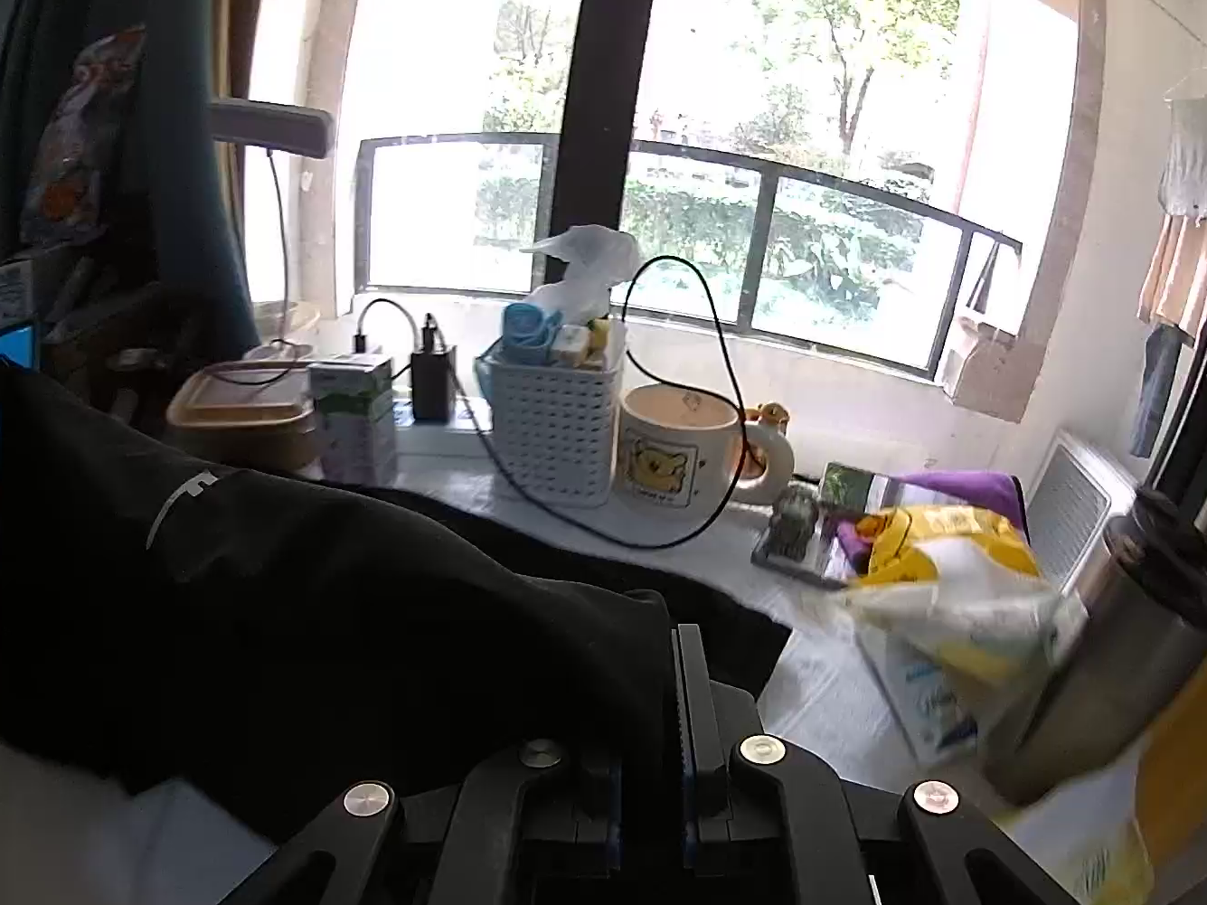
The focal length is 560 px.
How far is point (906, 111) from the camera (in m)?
1.458
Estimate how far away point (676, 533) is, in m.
0.421
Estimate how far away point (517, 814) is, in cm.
6.4
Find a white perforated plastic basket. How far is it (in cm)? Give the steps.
Position in the image: (554, 419)
Opposite edges: (492, 434), (616, 411)
Size in the image = √((616 - 492)² + (434 - 411)²) = 126 px
Physical size ≈ 9.8 cm
Depth = focal length · physical size / size in the image = 560 · 9.8 / 126 = 43.6 cm
